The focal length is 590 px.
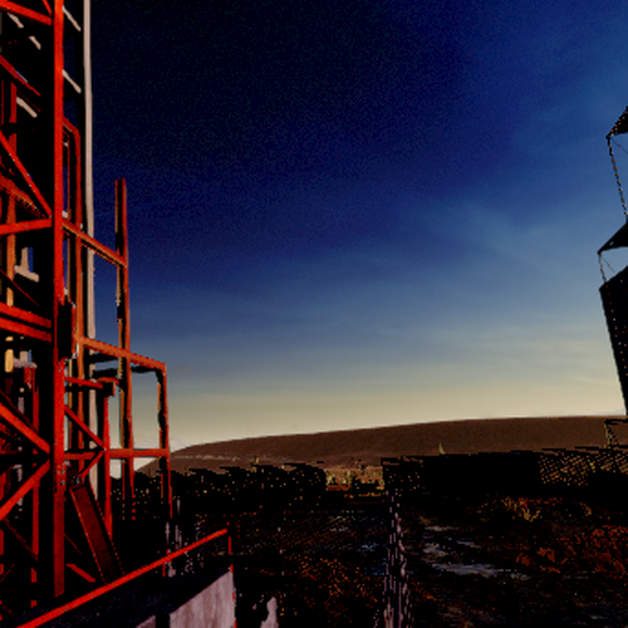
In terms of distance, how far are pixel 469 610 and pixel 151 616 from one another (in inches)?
414

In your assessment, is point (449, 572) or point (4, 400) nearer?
point (4, 400)

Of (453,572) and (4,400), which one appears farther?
(453,572)

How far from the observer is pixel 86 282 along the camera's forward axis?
2838 cm

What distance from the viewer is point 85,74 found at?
31.1 metres

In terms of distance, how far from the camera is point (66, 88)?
3018cm

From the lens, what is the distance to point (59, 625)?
4026 millimetres

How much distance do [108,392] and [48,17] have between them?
6650mm

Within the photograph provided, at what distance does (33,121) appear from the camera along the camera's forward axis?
619 cm

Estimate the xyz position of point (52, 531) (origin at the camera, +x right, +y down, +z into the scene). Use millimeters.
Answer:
(-2486, 2051, 5147)

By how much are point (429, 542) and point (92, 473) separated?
600 inches

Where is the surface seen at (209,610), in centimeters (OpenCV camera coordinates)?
(-97, 265, 513)

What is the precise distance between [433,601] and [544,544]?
8.01m

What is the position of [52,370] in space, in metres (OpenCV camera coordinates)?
(-2.65, 0.56, 5.49)

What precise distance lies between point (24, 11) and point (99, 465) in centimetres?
763

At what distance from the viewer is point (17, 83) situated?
6.35 m

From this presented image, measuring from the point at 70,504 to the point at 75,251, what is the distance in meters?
16.6

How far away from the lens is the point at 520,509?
26800 millimetres

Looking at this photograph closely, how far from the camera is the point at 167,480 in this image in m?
26.1

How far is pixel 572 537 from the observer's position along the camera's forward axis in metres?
22.2
